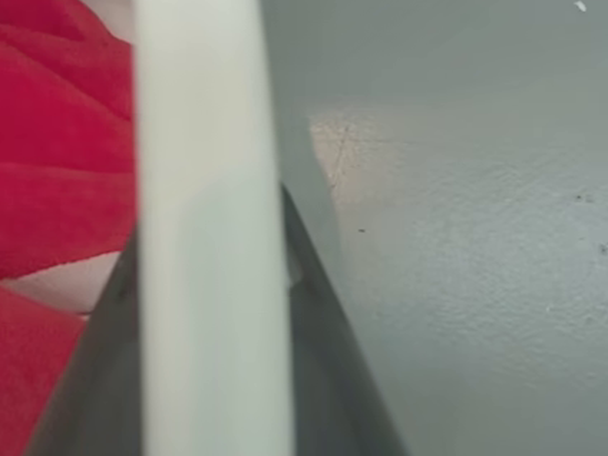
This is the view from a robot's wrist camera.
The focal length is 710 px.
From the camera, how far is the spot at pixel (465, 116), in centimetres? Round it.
About 21 centimetres.
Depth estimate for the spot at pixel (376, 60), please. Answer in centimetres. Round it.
It's roughly 21 centimetres from the lens.
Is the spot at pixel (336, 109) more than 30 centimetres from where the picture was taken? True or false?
false
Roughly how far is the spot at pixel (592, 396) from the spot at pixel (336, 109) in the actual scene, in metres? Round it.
0.11 metres
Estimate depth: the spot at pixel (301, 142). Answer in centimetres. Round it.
Looks like 21 centimetres.
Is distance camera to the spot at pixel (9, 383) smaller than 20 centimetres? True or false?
true
